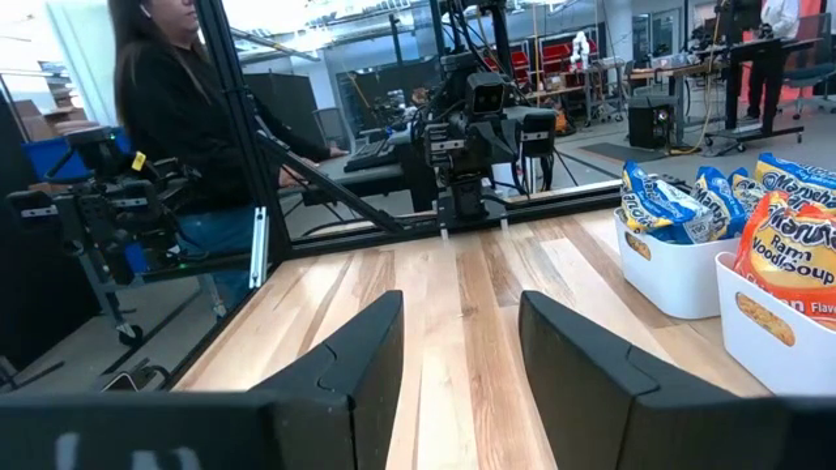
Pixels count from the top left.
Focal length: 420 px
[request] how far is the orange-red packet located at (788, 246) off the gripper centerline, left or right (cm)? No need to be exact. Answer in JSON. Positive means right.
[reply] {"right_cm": 23}
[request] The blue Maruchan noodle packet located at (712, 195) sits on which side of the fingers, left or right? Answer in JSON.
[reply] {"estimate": "right"}
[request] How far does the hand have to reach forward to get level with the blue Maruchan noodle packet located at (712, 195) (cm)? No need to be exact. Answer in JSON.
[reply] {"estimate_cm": 30}
